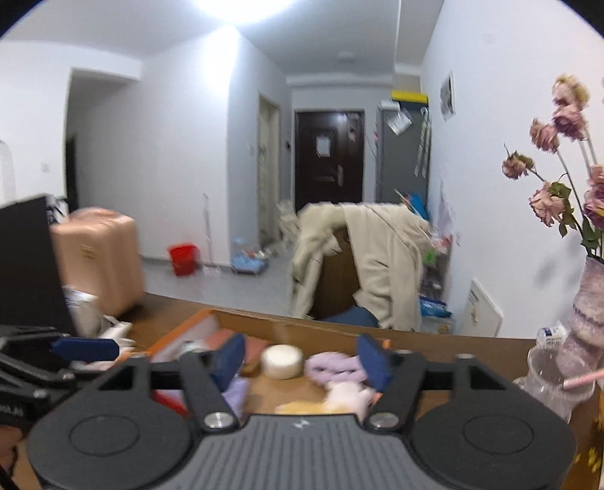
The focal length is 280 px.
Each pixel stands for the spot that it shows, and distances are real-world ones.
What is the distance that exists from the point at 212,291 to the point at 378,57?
3455 mm

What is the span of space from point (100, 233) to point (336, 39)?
3269 millimetres

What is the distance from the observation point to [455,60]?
1281 millimetres

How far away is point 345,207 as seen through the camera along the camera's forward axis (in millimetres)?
1051

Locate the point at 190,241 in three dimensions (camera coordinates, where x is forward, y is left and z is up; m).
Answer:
(2.911, 1.254, 0.342)

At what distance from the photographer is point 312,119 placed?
4.125 m

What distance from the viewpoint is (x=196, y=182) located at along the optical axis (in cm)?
265.4

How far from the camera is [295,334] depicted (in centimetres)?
46.4

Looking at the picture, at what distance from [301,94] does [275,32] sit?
182.3 centimetres

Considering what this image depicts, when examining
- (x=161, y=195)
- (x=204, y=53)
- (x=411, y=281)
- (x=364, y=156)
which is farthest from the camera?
(x=364, y=156)

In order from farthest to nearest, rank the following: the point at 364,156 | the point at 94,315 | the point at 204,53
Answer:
the point at 364,156, the point at 204,53, the point at 94,315

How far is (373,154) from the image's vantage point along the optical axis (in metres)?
4.099

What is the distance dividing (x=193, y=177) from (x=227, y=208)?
52.3 centimetres

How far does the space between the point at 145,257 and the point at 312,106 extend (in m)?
3.429

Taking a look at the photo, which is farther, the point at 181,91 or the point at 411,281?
the point at 181,91

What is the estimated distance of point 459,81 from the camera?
130.3cm

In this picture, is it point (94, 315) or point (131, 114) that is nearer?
point (94, 315)

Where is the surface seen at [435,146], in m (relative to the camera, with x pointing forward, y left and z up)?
(2.206, -1.218, 1.171)

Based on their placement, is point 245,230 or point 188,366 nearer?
point 188,366

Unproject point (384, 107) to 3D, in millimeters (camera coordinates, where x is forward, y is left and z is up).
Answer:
(2400, -817, 1662)

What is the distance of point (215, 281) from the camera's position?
2.688 meters

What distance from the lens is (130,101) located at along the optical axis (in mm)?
2478

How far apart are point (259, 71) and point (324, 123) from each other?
62.56 inches
